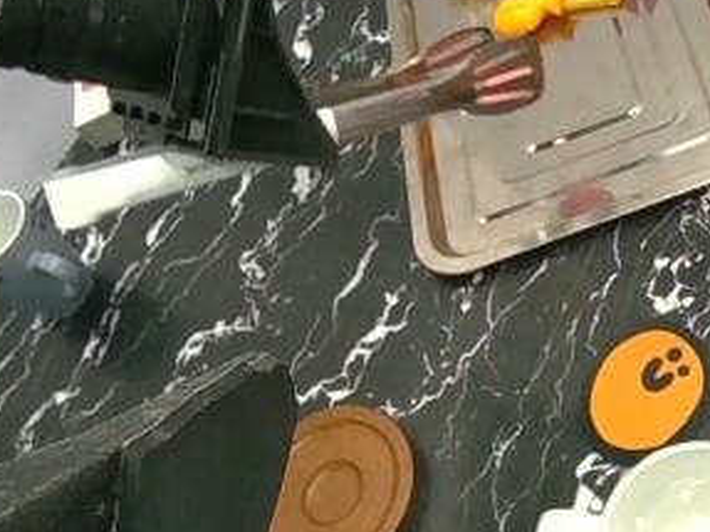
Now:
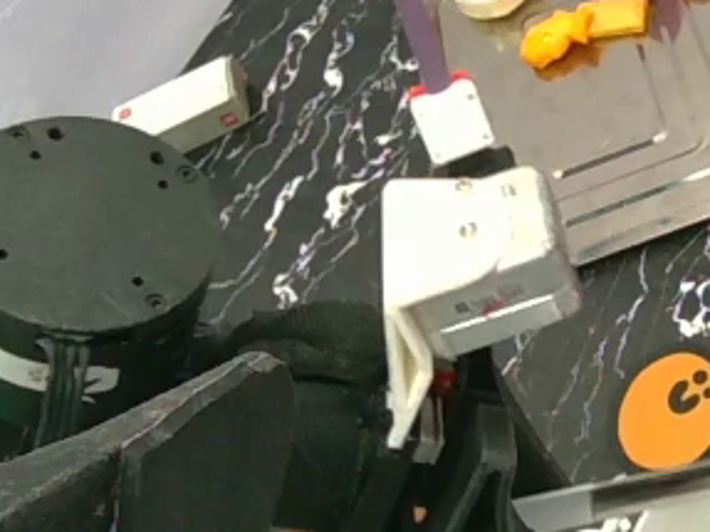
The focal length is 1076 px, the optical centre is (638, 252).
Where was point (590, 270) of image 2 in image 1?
[562, 246]
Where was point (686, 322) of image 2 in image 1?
[661, 299]
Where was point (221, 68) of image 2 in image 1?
hidden
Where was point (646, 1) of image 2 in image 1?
out of view
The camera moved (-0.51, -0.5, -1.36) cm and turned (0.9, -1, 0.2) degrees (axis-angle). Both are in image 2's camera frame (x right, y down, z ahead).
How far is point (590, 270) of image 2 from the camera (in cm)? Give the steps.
Same point in image 1: (562, 246)
Lens distortion: small
Without the rotation = (562, 246) rotated by (-0.9, 1, -0.2) degrees = (581, 263)
Disparity in x = 581 − 590 = -9 px, too small to triangulate
Estimated depth ≈ 71.2 cm
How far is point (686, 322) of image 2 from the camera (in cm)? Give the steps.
Same point in image 1: (661, 299)
Lens distortion: small
Without the rotation = (661, 299) rotated by (-0.9, 1, -0.2) degrees = (680, 316)
Disparity in x = 680 − 686 = -6 px, too small to triangulate
Estimated depth ≈ 66.7 cm
